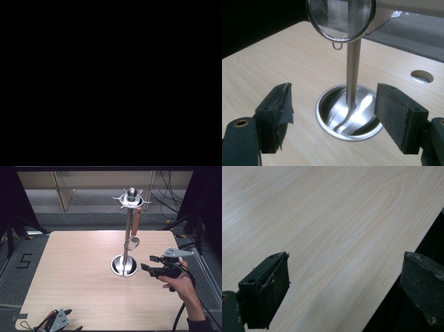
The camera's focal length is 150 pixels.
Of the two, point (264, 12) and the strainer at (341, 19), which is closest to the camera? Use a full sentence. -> Between point (264, 12) and the strainer at (341, 19), the lens is nearest to the strainer at (341, 19).
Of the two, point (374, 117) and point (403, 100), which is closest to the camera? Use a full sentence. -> Between point (374, 117) and point (403, 100), the lens is nearest to point (403, 100).
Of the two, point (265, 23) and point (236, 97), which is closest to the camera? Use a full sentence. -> Between point (265, 23) and point (236, 97), the lens is nearest to point (236, 97).
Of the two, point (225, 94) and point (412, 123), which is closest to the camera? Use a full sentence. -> Between point (225, 94) and point (412, 123), the lens is nearest to point (412, 123).
